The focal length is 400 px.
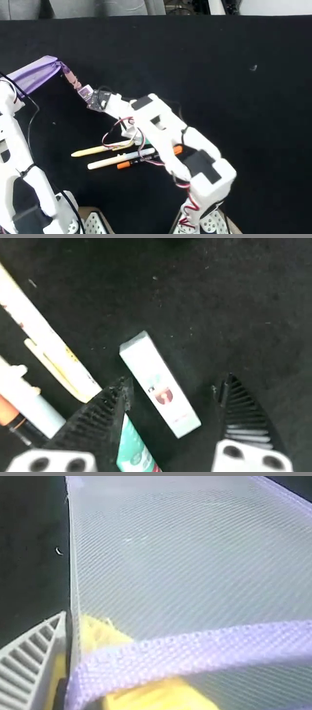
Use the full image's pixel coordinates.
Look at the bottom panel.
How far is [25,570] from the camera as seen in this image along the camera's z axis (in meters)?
0.274

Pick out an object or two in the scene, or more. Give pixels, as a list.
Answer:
- purple pouch (208, 570)

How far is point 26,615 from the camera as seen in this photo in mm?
268

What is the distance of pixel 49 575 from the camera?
276mm

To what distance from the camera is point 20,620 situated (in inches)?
10.48

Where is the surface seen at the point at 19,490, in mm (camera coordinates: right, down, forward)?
(-102, -76, 286)

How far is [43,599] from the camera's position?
0.891 ft

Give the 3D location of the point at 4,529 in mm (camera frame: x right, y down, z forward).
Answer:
(-109, -45, 277)

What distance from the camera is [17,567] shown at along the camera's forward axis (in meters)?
0.273

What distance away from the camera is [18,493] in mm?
285

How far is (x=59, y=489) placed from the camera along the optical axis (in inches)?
11.52
